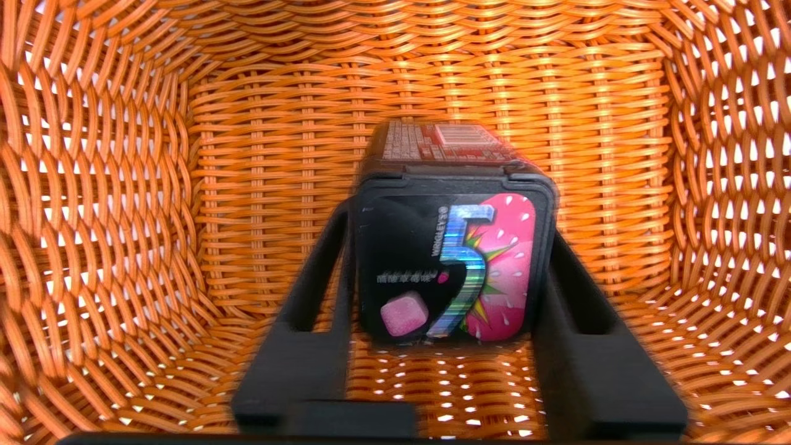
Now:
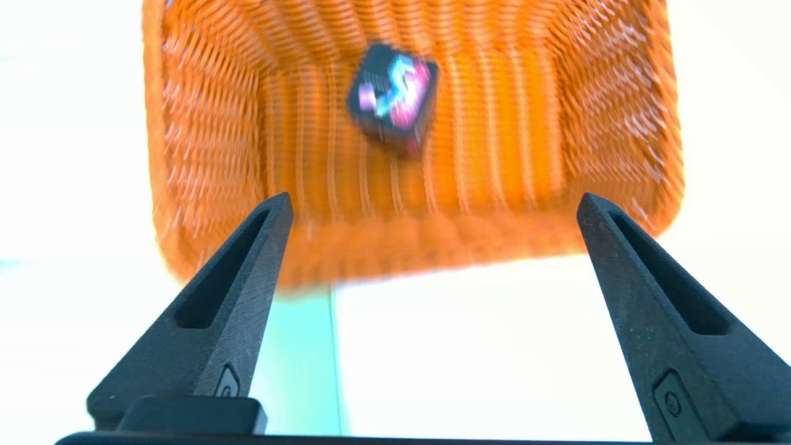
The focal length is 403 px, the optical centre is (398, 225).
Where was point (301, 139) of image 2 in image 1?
[258, 183]
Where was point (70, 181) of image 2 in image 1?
out of view
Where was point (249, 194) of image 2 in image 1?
[178, 276]
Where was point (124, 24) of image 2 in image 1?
out of view
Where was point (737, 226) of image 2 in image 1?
out of view
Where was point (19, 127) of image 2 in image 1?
out of view
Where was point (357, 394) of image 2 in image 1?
out of view
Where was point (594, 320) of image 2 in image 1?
out of view
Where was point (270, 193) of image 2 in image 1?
[213, 268]
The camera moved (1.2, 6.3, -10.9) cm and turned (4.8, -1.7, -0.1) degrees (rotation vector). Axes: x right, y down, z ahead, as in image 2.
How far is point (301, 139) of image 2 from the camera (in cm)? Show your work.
Same point in image 1: (258, 183)
Lens distortion: small
Without the rotation = (258, 183) rotated by (-4.8, 1.7, 0.1) degrees = (272, 217)
Disparity in y = 217 - 139 = 78 px
Pixels from centre = 217 - 225 = -8 px
Depth = (focal length · move down - pixels from centre · move ahead) / disparity = (403 · 6.3 - (-8) · (-10.9)) / 78 = (2538.9 - 87.2) / 78 = 2451.7 / 78 = 31.4 cm
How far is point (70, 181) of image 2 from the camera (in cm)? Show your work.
Same point in image 1: out of view, so can't triangulate
Depth ≈ 33.0 cm
